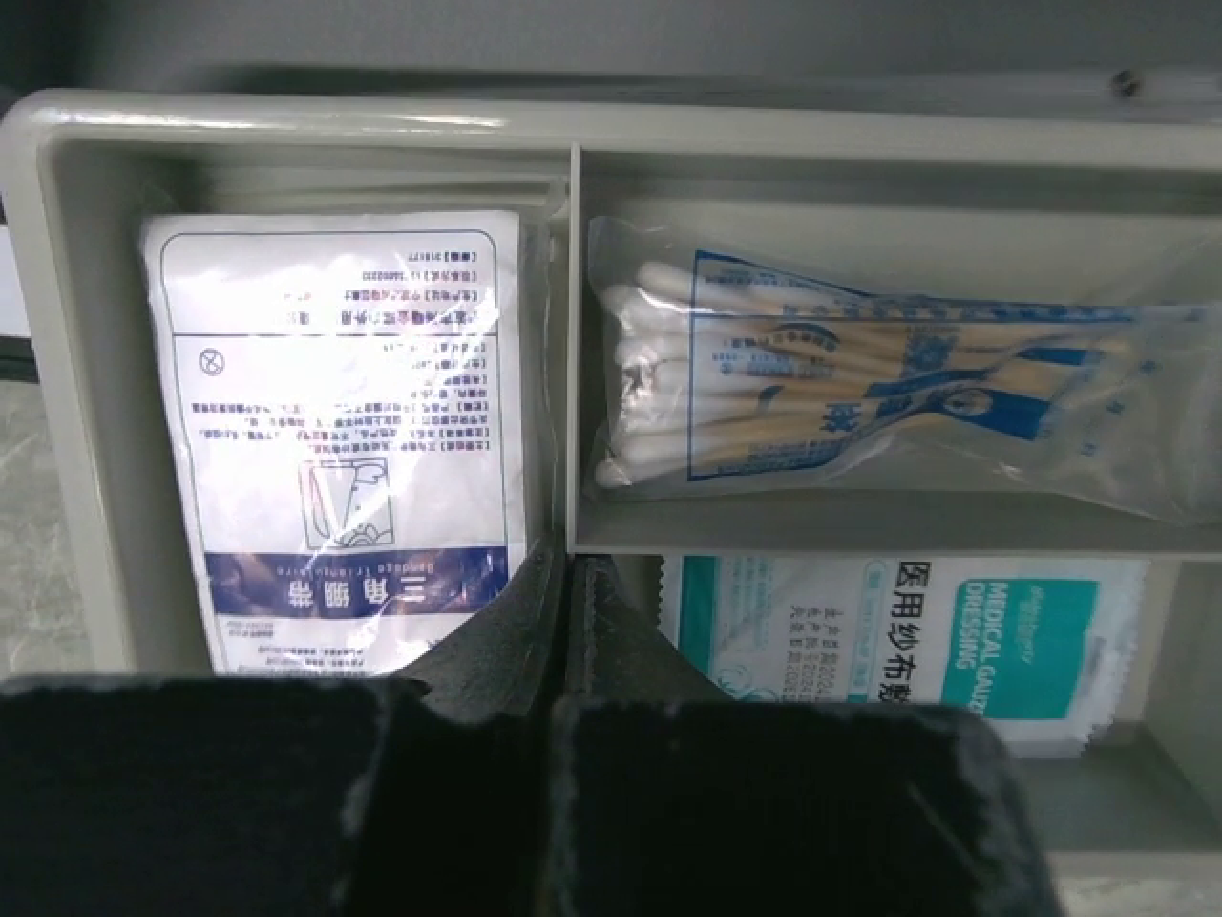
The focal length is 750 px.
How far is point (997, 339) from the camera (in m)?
0.144
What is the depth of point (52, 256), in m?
0.131
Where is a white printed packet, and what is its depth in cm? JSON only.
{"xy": [340, 352], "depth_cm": 13.9}
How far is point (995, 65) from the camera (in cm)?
25.3
